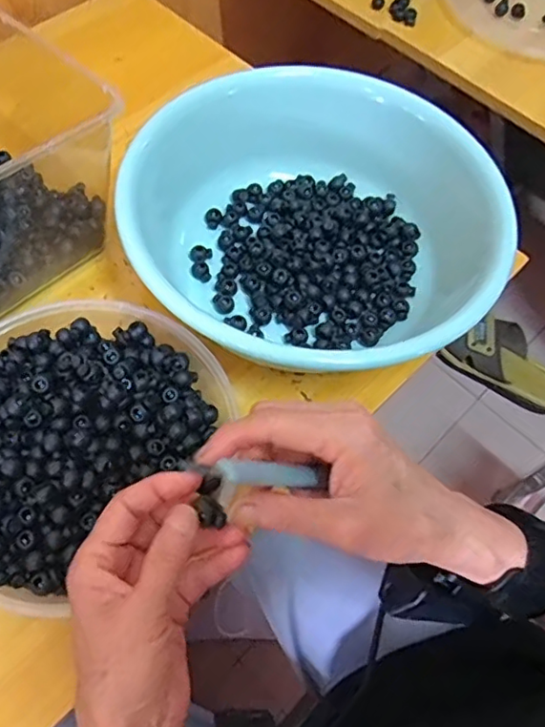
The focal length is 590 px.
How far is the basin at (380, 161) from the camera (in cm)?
50.0
